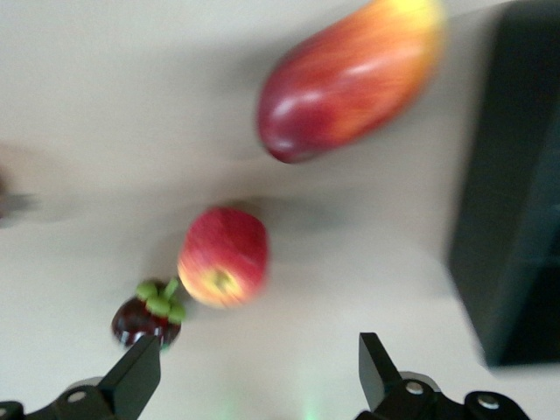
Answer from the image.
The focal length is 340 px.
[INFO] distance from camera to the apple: 23.6 centimetres
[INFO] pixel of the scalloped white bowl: no scalloped white bowl in view
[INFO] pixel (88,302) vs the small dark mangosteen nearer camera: the small dark mangosteen
